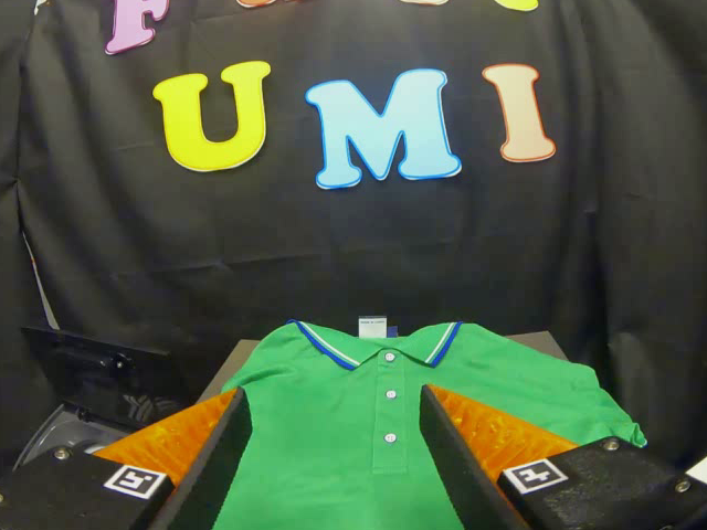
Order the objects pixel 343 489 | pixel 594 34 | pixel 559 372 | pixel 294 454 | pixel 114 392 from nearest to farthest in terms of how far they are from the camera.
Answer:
1. pixel 343 489
2. pixel 294 454
3. pixel 559 372
4. pixel 114 392
5. pixel 594 34

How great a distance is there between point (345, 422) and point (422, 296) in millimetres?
666

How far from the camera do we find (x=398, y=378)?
31.5cm

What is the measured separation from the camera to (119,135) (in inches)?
30.27

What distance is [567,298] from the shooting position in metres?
0.859

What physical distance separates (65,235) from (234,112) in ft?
2.047

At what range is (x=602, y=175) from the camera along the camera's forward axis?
73.5cm

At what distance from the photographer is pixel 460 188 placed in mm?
808

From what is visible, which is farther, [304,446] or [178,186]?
[178,186]

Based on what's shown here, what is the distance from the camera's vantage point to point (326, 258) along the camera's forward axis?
911mm

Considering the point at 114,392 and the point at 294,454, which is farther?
the point at 114,392

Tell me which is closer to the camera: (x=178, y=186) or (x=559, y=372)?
(x=559, y=372)

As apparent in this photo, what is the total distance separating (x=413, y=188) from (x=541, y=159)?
0.337 metres

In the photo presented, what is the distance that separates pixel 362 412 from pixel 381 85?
789 millimetres

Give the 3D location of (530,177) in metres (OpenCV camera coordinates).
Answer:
(0.433, -0.237, 0.780)

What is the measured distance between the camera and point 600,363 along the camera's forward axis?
812mm

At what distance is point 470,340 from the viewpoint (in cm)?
34.6

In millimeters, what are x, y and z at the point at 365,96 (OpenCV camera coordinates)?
(31, -456, 770)

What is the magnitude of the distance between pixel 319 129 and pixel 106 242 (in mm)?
679

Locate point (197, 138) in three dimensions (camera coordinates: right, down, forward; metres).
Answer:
(-0.403, -0.370, 0.817)

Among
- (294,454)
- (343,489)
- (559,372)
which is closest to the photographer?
(343,489)

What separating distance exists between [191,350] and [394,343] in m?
0.814

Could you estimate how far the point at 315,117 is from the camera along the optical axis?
2.658 feet
